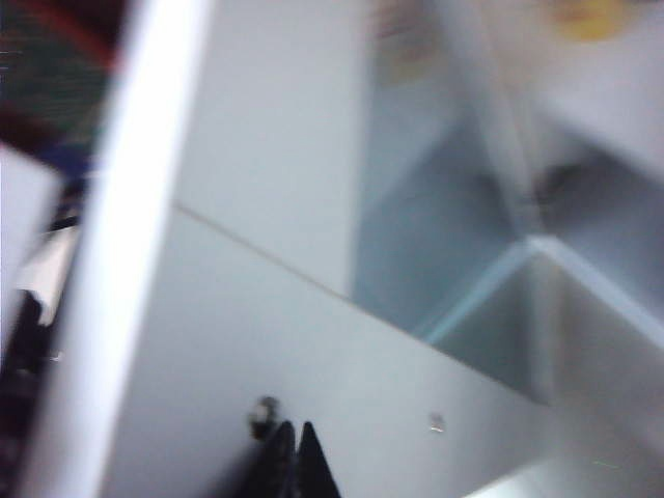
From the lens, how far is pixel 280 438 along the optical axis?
0.285 ft

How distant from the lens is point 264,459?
82 millimetres
